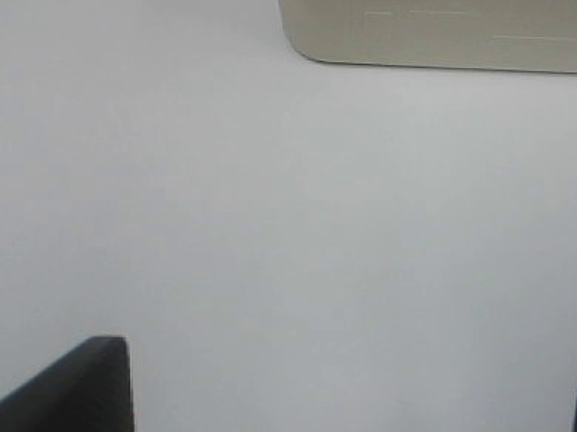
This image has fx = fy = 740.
Q1. Need depth of the bare white table @ <327, 240> from the camera. [cm] Just the number.
A1. 32.7

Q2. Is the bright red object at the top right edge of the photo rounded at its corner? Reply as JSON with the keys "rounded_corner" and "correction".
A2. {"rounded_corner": true, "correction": "The object at the top right is beige or tan, not bright red."}

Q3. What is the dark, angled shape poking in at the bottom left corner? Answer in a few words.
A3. Probably part of the gripper

Q4. Which is closer to where the photo was taken from, point <145, 24> or point <271, 144>?
A4. point <271, 144>

Q5. Estimate the distance from the camera to point <119, 394>. [cm] Just the number.
A5. 11.6

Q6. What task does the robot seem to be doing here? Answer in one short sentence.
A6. No clear task can be seen, as the view is mostly an empty pale surface.

